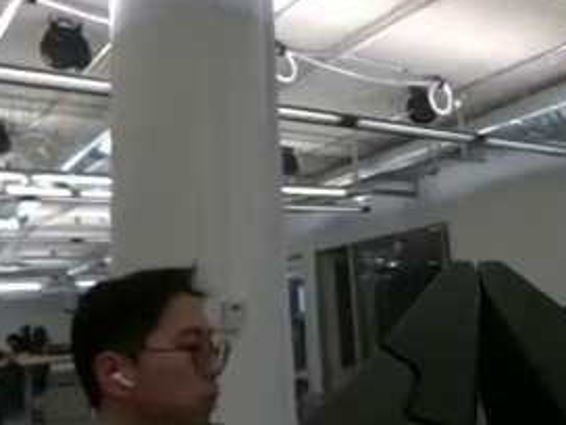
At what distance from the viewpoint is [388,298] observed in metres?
5.99

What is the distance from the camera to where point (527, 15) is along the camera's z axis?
168.31 inches

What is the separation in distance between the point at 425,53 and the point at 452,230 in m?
1.85

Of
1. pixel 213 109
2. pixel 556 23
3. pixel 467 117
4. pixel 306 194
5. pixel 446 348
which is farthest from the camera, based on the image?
pixel 306 194

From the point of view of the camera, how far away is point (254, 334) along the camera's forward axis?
2.98 meters

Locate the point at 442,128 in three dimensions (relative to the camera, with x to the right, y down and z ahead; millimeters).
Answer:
(1346, -708, 5518)

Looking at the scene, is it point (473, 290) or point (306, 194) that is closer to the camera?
point (473, 290)

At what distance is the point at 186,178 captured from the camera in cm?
304.4

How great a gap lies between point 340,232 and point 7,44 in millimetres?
3056

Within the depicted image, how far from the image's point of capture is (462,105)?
18.215 feet

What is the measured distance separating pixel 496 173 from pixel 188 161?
371.7cm

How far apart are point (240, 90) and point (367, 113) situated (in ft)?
8.53

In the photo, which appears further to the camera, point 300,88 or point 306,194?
point 306,194

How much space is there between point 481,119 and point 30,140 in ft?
12.05

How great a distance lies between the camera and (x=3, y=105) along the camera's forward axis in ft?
17.49

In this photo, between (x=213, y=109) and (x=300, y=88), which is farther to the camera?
(x=300, y=88)

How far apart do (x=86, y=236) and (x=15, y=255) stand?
54.0 cm

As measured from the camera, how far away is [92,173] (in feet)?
19.64

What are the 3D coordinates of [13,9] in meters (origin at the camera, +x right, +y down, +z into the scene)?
(-1.413, -1.100, 3.908)

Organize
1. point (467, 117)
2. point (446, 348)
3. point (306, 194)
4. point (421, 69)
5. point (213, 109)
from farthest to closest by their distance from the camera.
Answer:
point (306, 194)
point (467, 117)
point (421, 69)
point (213, 109)
point (446, 348)

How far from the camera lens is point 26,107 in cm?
534.9

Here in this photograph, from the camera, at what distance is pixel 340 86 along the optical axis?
5.22 metres

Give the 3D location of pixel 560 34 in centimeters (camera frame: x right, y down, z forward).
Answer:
(200.9, -129.2, 455.1)
